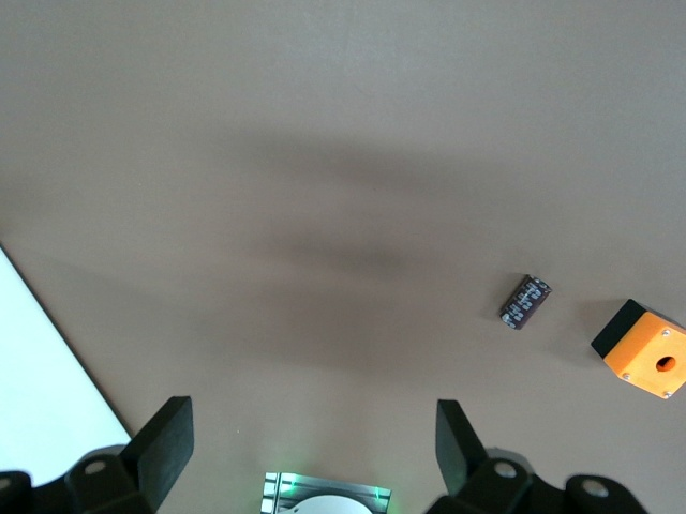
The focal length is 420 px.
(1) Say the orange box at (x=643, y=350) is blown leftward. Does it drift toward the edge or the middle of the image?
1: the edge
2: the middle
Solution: 2: the middle
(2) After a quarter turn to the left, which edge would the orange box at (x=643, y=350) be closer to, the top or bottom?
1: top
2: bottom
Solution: 1: top
